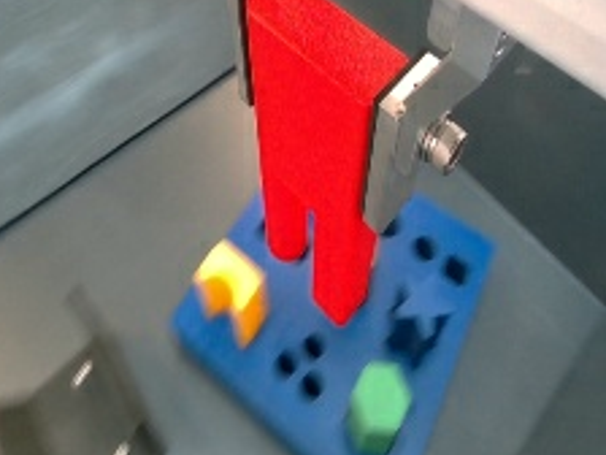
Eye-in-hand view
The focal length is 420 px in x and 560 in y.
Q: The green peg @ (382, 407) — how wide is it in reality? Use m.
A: To grasp the green peg @ (382, 407), the gripper must open about 0.038 metres.
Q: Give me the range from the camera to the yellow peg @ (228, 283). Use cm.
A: In this image, the depth of the yellow peg @ (228, 283) is roughly 35.4 centimetres.
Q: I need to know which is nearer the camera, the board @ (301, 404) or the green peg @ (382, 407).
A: Of the board @ (301, 404) and the green peg @ (382, 407), nearest the camera position is the green peg.
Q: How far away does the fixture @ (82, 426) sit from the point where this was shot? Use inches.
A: In this image, the depth of the fixture @ (82, 426) is roughly 15.2 inches.
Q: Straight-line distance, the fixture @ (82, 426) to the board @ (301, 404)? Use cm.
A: The estimated distance from the board @ (301, 404) to the fixture @ (82, 426) is 20.7 centimetres.
